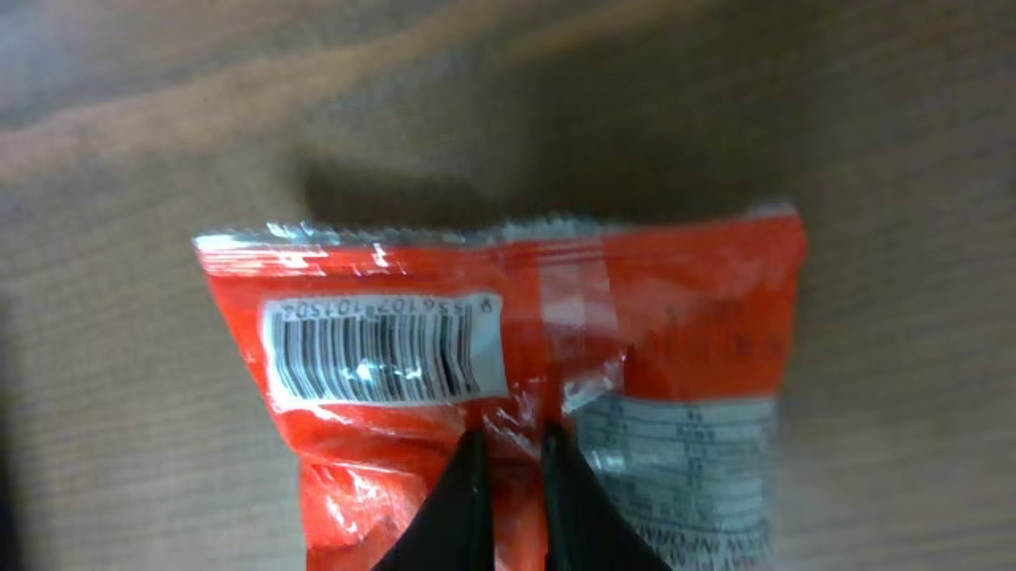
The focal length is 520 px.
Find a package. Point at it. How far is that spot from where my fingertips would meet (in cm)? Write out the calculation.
Where the fingertips would meet: pixel (502, 472), depth ≈ 9.5 cm
Package: pixel (421, 335), depth ≈ 9.3 cm
Forward = object depth − fingertip depth = 9.3 − 9.5 = -0.2 cm
Right of the fingertips ≈ -1.5 cm
Down from the fingertips ≈ -2.5 cm
Straight-line distance = √(forward² + right² + down²) = √((-0.2)² + (-1.5)² + (-2.5)²) = 2.9 cm
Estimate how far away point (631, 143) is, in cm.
10.3
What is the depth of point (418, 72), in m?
0.108
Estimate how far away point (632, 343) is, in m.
0.092
